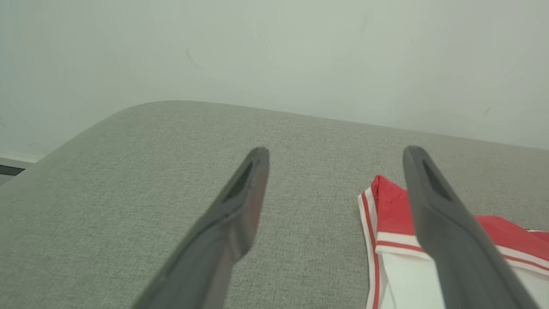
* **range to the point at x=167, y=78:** 69 cm
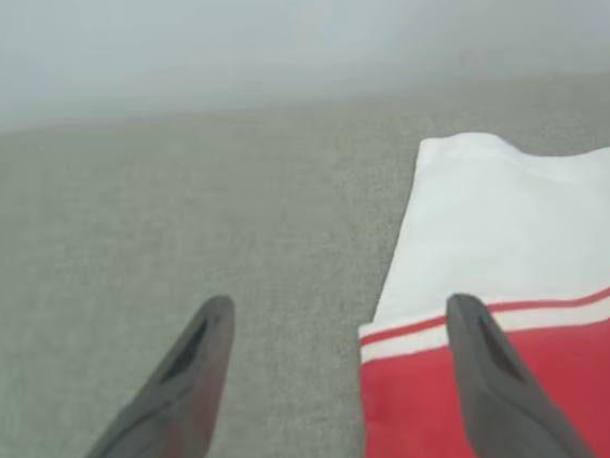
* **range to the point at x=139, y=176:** 28 cm
